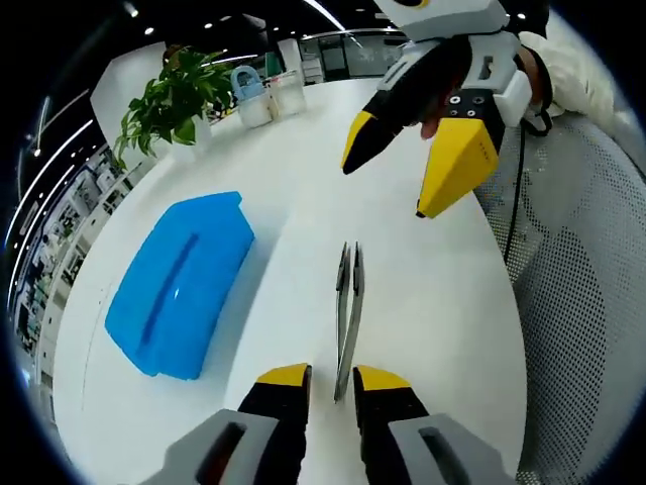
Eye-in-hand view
Along the camera's viewing axis, point [263, 157] is 13.0 inches out.
distance from point [256, 160] to the tweezers seen at [356, 295] is roughly 12.1 inches
In terms of distance to the camera, between point [256, 160] and the tweezers seen at [356, 295] the larger belongs to point [256, 160].
Compared with point [328, 429], point [422, 151] is farther from the lens by 6.4 inches.
Looking through the camera, point [336, 286] is about 6.1 inches away.
Point [331, 344] is at a depth of 5.3 inches.
Taking depth into account, point [211, 413] and point [422, 151] are 15.2 inches apart.
Point [211, 413] appears at a camera distance of 4.3 inches.
